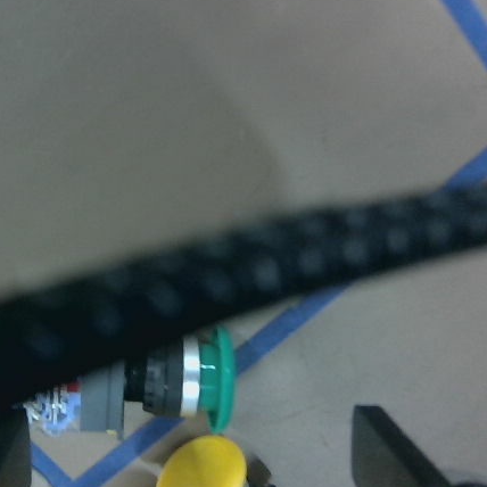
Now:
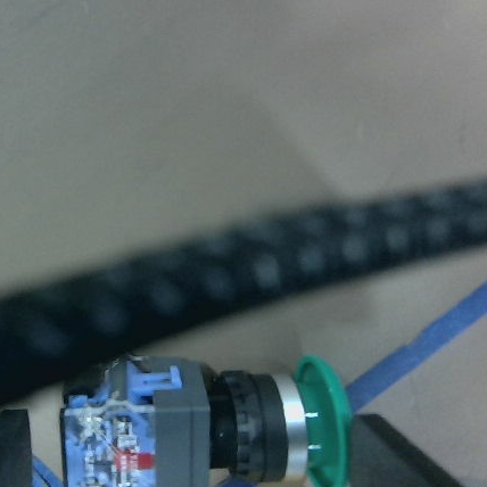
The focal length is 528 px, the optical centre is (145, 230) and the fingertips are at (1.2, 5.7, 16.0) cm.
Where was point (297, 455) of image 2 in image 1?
[190, 391]
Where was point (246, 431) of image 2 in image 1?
[153, 371]
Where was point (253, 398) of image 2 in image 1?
[161, 347]
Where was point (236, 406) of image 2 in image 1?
[148, 352]
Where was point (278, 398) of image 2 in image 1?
[181, 350]
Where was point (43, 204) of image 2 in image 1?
out of view
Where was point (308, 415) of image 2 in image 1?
[204, 367]
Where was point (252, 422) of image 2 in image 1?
[158, 365]
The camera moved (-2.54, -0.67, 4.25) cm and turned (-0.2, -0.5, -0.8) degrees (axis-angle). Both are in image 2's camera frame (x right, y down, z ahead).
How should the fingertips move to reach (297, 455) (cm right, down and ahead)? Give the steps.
Same point in image 1: (190, 391)
Lens distortion: small
Without the rotation = (190, 391) rotated by (0.2, 0.5, 0.8) degrees = (192, 390)
Shift in x = 192 - 297 = -105 px
Pixels from centre = 192 - 145 = 47 px
Depth = (focal length * move right - pixels from centre * move ahead) / shift = (528 * (-2.54) - 47 * 4.25) / (-105) = (-1341.12 - 199.75) / (-105) = -1540.87 / (-105) = 14.7 cm
Right of the camera = (x - centre x) * depth / focal length = (297 - 145) * 14.7 / 528 = 4.2 cm
Down from the camera = (y - centre y) * depth / focal length = (455 - 230) * 14.7 / 528 = 6.3 cm
From the fingertips = (right, down, depth) - fingertips = (4.2, 6.3, 14.7) - (1.2, 5.7, 16.0) = (3.0, 0.6, -1.3) cm
Between the fingers? maybe
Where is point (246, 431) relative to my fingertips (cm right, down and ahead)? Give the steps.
Same point in image 1: (153, 371)
Lens distortion: small
Without the rotation = (153, 371) rotated by (0.2, 0.5, 0.8) degrees = (156, 369)
Shift in x = 156 - 246 = -90 px
Pixels from centre = 156 - 145 = 11 px
Depth = (focal length * move right - pixels from centre * move ahead) / shift = (528 * (-2.54) - 11 * 4.25) / (-90) = (-1341.12 - 46.75) / (-90) = -1387.87 / (-90) = 15.4 cm
Right of the camera = (x - centre x) * depth / focal length = (246 - 145) * 15.4 / 528 = 2.9 cm
Down from the camera = (y - centre y) * depth / focal length = (431 - 230) * 15.4 / 528 = 5.9 cm
From the fingertips = (right, down, depth) - fingertips = (2.9, 5.9, 15.4) - (1.2, 5.7, 16.0) = (1.7, 0.2, -0.6) cm
Between the fingers? yes
